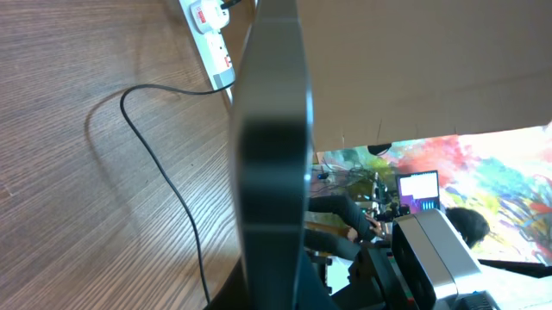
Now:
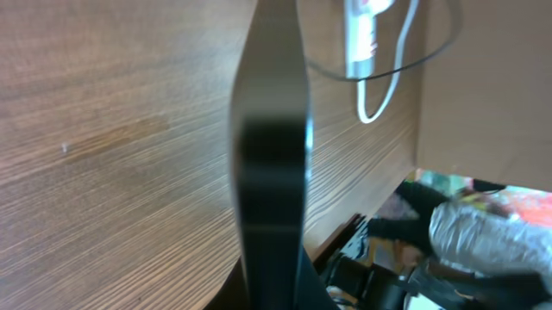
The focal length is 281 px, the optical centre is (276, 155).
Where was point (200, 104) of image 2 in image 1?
[45, 160]
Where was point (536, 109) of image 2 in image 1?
[381, 78]
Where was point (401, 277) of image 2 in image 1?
[316, 253]
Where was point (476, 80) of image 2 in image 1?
[333, 65]
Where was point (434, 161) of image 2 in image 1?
[327, 138]
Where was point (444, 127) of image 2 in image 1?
[324, 110]
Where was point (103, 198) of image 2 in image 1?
out of view
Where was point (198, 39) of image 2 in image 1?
[18, 94]
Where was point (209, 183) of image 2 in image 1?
[86, 236]
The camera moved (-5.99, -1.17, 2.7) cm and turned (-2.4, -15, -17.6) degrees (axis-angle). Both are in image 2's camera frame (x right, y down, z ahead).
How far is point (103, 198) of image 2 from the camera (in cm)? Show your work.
In image 1: out of view, so can't triangulate
Depth ≈ 24.2 cm
